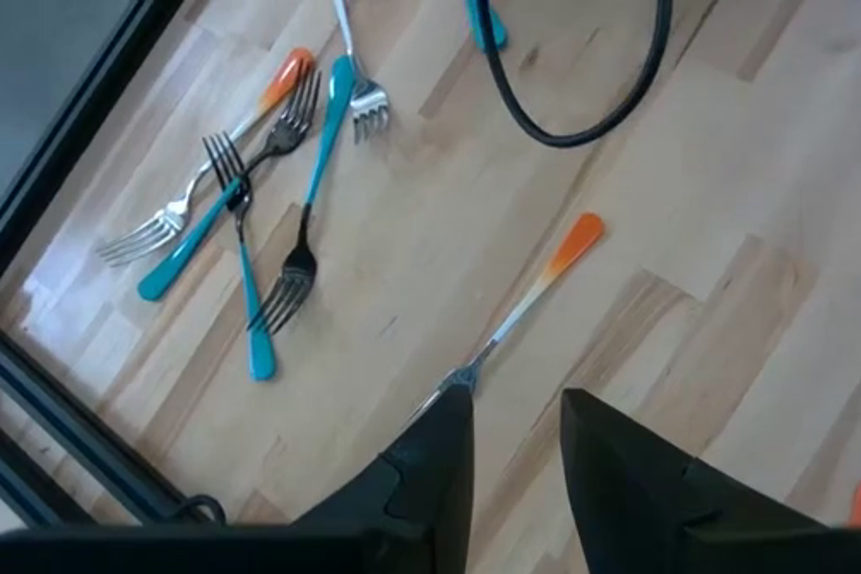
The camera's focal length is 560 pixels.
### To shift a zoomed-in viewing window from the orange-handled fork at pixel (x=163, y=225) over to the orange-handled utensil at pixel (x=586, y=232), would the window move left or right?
right

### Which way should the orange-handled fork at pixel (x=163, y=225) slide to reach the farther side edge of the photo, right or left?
right

